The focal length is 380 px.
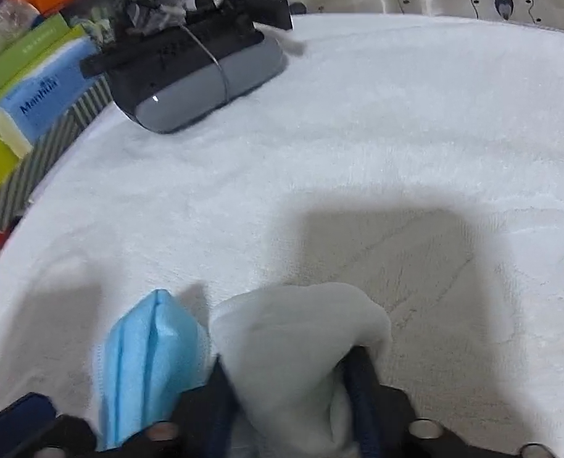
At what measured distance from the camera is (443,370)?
123 mm

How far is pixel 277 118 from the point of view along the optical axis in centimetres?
25.1

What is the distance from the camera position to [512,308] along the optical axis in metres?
0.13

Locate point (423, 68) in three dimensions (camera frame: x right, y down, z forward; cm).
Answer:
(10.2, -11.9, 24.8)

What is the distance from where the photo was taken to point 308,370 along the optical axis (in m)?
0.10

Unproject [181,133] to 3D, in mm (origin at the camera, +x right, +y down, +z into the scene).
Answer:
(-76, -74, 276)

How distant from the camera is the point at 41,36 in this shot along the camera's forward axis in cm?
36.6

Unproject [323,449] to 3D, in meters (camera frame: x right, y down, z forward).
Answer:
(0.011, 0.062, 0.094)

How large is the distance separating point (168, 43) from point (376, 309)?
244 millimetres

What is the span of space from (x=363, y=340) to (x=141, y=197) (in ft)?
0.60

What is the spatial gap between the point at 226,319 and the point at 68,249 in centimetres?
17.5

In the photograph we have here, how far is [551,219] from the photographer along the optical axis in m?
0.15

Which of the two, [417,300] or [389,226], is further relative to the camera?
[389,226]

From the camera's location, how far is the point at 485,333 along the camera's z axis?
0.415 ft

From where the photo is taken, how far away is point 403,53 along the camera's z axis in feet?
0.89

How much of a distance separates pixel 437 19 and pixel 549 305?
0.950ft

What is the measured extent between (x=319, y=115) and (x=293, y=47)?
12.6cm

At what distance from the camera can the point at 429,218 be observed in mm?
166

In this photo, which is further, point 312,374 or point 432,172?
point 432,172

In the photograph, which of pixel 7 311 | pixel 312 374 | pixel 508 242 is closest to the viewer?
pixel 312 374

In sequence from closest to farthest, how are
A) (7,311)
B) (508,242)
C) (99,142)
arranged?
(508,242)
(7,311)
(99,142)

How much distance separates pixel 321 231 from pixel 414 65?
0.17 m

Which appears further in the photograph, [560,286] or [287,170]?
[287,170]
